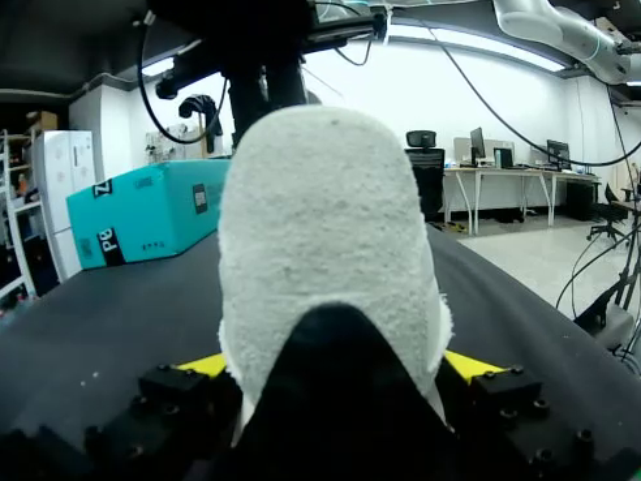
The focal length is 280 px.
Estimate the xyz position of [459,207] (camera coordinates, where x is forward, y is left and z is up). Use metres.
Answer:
(3.176, -1.759, 0.439)

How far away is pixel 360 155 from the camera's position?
0.06 meters

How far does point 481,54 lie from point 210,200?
3.95 metres

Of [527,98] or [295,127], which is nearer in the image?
[295,127]

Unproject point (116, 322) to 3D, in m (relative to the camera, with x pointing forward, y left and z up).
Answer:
(0.210, 0.206, -0.077)

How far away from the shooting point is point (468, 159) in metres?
2.97

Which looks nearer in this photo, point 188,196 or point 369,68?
point 188,196

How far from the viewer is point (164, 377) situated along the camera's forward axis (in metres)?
0.07

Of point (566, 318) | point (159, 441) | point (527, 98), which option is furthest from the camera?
point (527, 98)

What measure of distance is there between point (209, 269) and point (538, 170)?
373.8 centimetres

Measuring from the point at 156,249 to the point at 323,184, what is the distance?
44.2 centimetres

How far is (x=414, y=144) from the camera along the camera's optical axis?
221.4cm

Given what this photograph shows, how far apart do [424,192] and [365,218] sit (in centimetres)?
246.6

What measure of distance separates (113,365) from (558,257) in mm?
2794

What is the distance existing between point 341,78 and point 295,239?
3.39 m

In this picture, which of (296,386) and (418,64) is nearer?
(296,386)

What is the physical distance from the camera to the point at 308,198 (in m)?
0.06

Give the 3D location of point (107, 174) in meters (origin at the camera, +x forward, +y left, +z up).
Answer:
(2.761, 2.840, 0.931)

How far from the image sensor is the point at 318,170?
63mm

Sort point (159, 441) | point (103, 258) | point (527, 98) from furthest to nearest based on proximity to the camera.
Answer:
point (527, 98) → point (103, 258) → point (159, 441)

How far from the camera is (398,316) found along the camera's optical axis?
6.1cm

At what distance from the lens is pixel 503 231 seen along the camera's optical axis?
8.631 feet

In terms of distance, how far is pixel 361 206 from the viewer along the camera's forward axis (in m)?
0.06
